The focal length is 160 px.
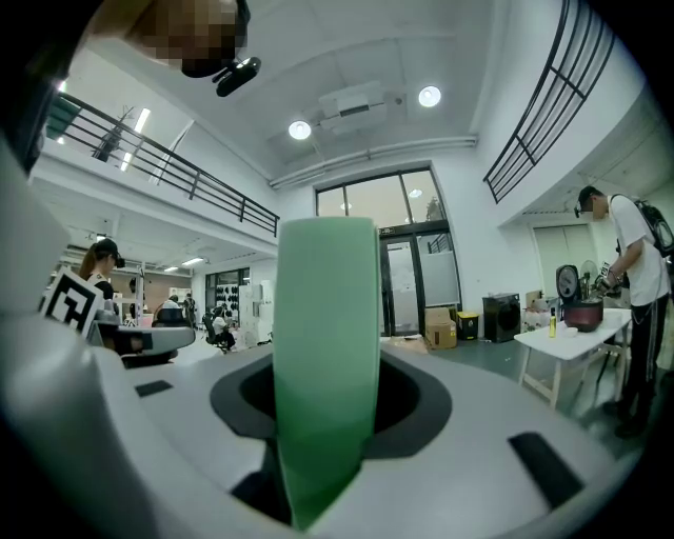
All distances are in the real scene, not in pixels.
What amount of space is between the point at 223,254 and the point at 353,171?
435.6cm

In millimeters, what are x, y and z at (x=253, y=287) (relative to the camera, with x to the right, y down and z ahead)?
(-2230, 595, 3963)

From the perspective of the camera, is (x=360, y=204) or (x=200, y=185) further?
(x=360, y=204)

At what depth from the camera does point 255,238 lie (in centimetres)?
342.7

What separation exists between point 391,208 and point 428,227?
1.035m

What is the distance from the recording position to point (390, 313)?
3427 millimetres

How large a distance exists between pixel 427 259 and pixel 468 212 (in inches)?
57.52

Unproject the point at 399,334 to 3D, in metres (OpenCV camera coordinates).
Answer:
(1.435, 1.552, 3.292)

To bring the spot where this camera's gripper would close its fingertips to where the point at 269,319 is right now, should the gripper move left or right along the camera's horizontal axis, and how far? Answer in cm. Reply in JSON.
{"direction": "left", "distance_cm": 163.8}

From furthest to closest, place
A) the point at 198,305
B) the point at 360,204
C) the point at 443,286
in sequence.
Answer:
the point at 198,305, the point at 360,204, the point at 443,286

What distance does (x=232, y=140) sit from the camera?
2.896 meters

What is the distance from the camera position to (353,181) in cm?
423.6

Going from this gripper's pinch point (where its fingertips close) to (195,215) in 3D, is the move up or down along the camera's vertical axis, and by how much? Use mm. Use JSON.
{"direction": "up", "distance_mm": 907}

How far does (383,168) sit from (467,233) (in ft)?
8.554

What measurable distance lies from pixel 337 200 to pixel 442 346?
4314mm

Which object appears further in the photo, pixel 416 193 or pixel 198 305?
pixel 198 305

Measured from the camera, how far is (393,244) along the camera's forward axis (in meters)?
3.629

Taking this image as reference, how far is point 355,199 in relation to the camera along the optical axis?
418.2 cm

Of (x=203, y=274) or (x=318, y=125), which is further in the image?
(x=203, y=274)

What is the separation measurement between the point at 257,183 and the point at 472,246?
5534mm

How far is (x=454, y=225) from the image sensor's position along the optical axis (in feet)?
9.711

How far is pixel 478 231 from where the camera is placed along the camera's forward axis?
2742 millimetres

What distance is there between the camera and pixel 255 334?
3.680m

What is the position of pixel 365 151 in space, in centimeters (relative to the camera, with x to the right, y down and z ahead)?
(73.7, -285.3, 340.7)

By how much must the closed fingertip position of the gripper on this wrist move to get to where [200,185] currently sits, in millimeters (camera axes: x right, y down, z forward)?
(-2634, -1614, 2227)

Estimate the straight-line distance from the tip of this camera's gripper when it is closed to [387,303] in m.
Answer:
3.664

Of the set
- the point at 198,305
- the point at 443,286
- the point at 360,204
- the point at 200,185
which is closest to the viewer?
the point at 200,185
